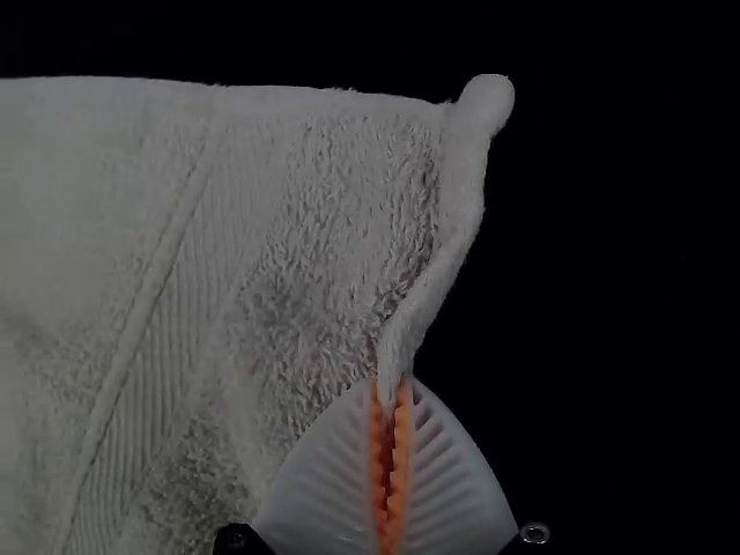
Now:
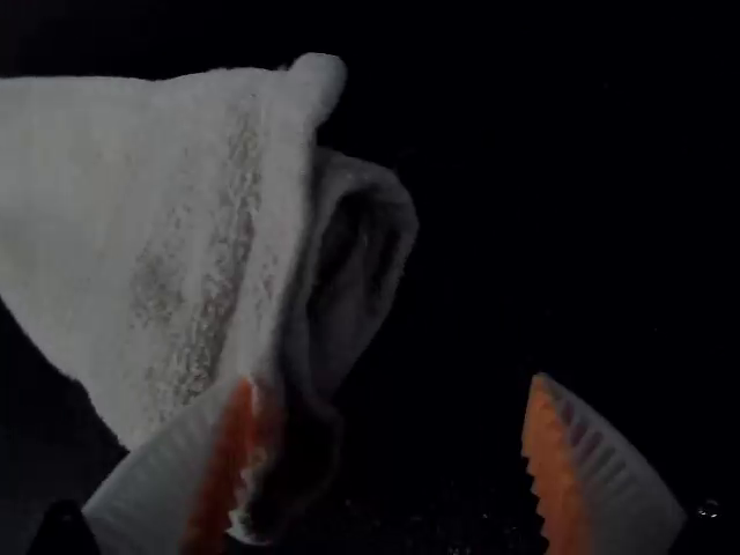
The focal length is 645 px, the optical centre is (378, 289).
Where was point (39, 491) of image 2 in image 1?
out of view
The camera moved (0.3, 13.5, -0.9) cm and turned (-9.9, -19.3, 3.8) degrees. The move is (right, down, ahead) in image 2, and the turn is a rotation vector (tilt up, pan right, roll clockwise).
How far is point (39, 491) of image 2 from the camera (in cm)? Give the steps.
In image 1: out of view, so can't triangulate
Estimated depth ≈ 26.4 cm
